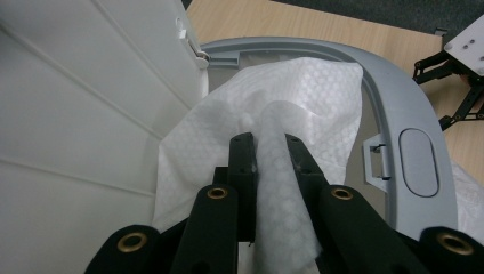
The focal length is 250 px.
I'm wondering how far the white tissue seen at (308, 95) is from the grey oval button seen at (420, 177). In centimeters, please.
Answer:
8.1
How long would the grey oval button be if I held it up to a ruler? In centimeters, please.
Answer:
4.0
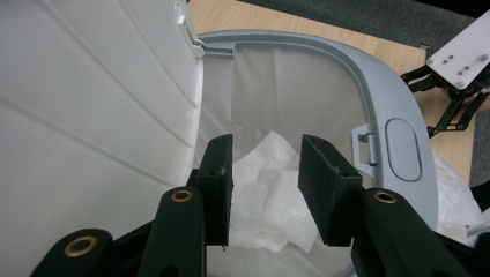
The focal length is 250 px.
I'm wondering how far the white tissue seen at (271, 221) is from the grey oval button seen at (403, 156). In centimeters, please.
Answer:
10.0
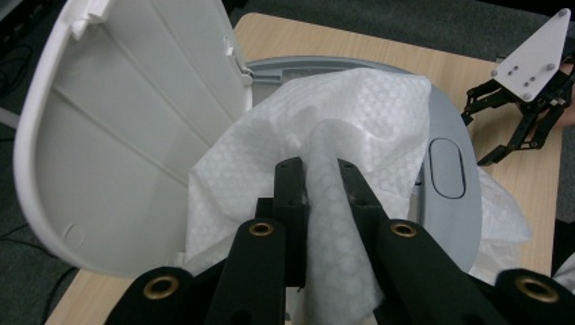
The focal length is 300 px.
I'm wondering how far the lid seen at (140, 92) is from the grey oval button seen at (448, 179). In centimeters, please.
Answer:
17.8
